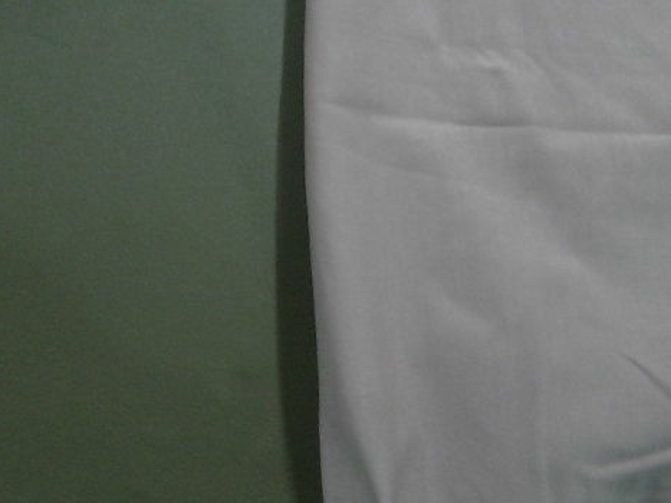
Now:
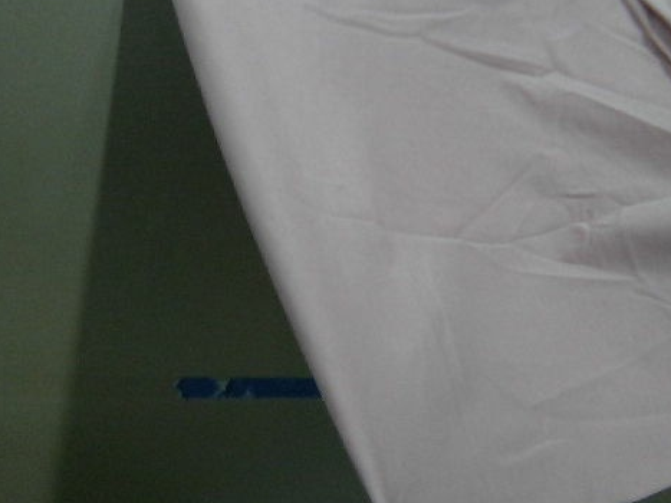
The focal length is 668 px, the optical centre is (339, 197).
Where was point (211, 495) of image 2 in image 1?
out of view
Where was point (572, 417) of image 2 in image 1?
out of view
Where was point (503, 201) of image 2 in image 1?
out of view
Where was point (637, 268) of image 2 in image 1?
out of view
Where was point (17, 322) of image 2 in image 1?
out of view
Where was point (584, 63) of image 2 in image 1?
out of view
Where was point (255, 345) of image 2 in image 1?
out of view
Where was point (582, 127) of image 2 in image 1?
out of view
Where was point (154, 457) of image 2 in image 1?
out of view
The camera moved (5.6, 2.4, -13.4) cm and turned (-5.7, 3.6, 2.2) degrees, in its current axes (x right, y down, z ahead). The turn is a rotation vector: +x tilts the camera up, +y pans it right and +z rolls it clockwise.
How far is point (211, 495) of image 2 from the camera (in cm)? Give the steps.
In image 1: out of view, so can't triangulate
Estimated depth ~ 30.9 cm
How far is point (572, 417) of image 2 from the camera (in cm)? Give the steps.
In image 1: out of view, so can't triangulate
Estimated depth ~ 32.1 cm
